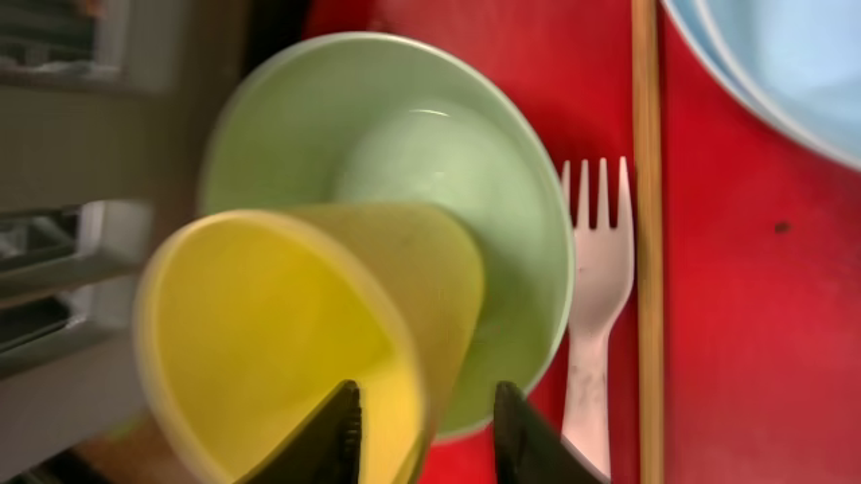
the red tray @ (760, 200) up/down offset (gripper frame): Up: 0.030 m
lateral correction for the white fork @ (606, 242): Right: 0.057 m
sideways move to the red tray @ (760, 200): Right: 0.096 m
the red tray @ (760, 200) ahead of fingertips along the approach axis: 0.047 m
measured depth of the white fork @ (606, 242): 0.140 m
